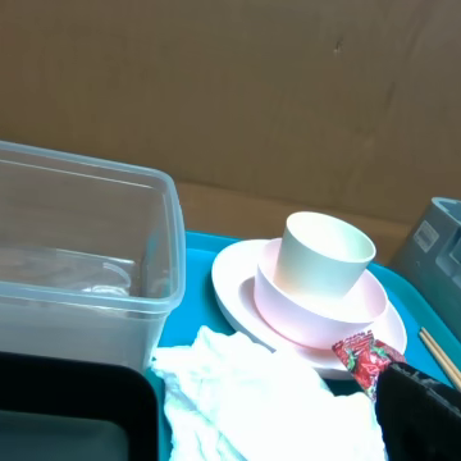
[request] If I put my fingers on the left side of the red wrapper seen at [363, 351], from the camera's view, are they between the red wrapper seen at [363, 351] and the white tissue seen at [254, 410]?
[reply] yes
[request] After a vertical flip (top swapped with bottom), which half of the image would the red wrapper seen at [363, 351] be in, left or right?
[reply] right
